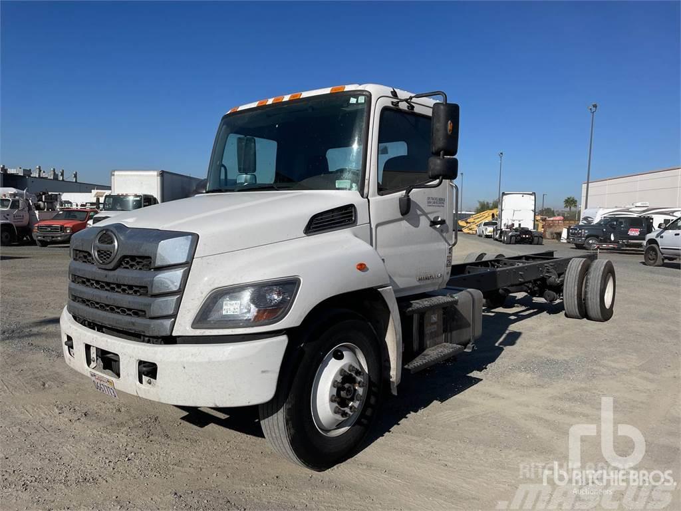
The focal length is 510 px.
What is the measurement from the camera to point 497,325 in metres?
8.12

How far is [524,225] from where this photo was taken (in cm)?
3578

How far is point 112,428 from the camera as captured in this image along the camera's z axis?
4031 mm

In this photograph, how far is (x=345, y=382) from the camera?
3486 millimetres

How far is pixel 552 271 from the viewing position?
8406 millimetres

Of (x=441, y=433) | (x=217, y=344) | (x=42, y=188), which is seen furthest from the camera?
(x=42, y=188)

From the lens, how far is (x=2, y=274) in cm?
1273

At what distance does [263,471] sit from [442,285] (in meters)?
2.48

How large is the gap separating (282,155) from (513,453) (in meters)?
2.93

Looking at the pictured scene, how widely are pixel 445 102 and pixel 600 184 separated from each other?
63393mm

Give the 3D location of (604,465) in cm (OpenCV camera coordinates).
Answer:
(187, 148, 359)

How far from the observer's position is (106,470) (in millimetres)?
3385

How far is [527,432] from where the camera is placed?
4.12 m

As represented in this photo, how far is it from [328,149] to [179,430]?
8.27ft

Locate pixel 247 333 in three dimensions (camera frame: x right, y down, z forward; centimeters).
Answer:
(-54, 45, 296)

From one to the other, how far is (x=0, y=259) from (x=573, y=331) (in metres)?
17.1

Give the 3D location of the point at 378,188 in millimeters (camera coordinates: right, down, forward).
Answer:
(301, -526, 4008)

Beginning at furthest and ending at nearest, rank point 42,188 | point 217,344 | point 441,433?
point 42,188
point 441,433
point 217,344

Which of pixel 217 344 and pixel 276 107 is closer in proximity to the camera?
pixel 217 344

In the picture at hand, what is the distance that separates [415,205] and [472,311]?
4.70 ft

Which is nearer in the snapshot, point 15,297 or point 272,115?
point 272,115

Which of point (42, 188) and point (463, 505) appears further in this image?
point (42, 188)

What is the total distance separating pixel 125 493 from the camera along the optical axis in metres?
3.12
